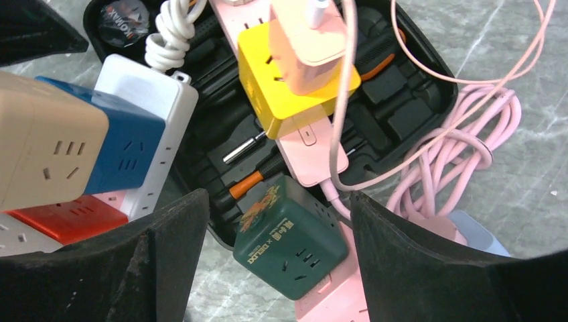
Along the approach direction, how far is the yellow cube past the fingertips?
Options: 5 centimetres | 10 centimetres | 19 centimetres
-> 5 centimetres
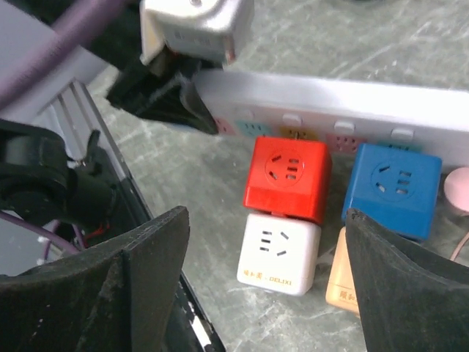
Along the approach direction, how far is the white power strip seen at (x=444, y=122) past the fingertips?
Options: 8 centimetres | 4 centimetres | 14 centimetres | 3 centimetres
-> 8 centimetres
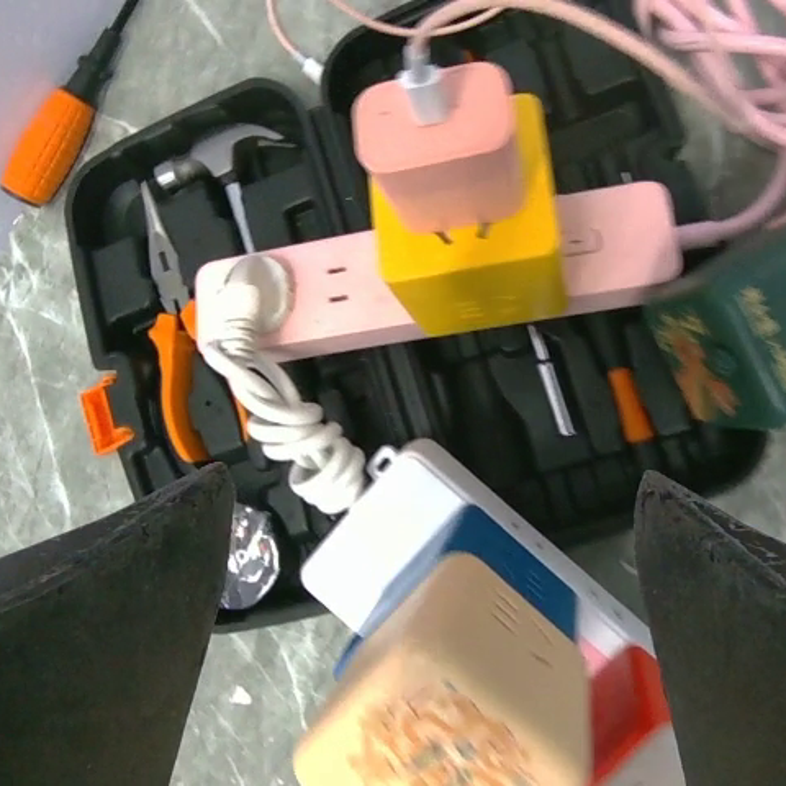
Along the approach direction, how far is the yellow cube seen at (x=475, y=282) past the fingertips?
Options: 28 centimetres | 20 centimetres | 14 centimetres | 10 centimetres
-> 10 centimetres
